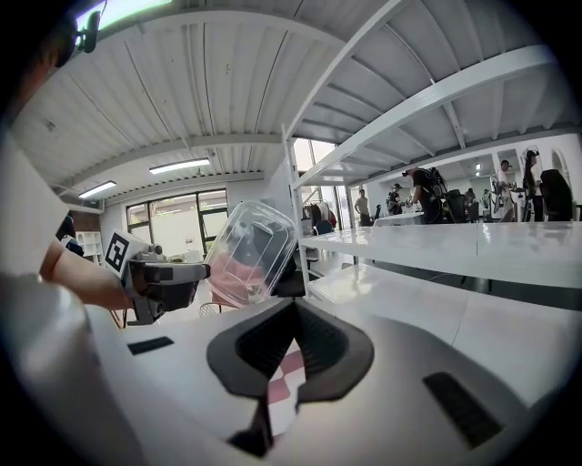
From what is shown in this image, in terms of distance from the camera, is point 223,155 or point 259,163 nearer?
point 223,155

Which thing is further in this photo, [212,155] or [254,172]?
[254,172]

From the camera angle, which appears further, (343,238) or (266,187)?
(266,187)

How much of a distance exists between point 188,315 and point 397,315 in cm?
266.2

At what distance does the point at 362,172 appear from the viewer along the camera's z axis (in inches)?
34.15

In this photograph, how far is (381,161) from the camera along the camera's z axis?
2.240 ft

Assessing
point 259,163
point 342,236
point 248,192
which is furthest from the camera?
point 248,192

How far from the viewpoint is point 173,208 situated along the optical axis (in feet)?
10.606

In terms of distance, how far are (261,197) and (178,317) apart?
11.644ft

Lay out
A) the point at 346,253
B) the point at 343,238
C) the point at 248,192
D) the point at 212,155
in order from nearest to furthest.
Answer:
the point at 346,253 < the point at 343,238 < the point at 212,155 < the point at 248,192

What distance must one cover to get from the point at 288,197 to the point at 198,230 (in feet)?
9.603

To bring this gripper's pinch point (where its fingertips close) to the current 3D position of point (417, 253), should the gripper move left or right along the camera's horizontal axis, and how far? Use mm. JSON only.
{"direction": "right", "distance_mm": 357}

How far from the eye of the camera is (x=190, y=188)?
341.7 cm

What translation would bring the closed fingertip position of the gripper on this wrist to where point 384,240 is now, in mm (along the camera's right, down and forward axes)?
(384, -18, 405)

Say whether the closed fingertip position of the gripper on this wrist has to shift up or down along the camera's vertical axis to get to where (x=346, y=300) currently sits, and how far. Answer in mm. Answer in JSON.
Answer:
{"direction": "down", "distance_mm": 344}

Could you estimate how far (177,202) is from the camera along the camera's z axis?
3.287m

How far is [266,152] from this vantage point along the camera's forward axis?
3.019 metres

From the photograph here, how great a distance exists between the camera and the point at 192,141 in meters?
1.773

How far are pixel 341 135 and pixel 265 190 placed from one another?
3.377 m

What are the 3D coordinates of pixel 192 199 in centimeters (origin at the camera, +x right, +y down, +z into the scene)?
(-296.4, -95.5, 346.1)

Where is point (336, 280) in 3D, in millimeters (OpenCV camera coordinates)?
(330, 375, 1005)

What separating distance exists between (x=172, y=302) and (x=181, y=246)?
433.2 cm

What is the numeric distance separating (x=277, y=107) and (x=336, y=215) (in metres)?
4.465

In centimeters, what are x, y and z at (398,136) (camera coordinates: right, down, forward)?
(42.4, -38.3, 40.6)

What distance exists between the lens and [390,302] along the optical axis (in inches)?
23.63

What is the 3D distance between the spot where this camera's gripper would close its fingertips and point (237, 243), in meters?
0.141

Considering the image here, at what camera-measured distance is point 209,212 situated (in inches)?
143.88
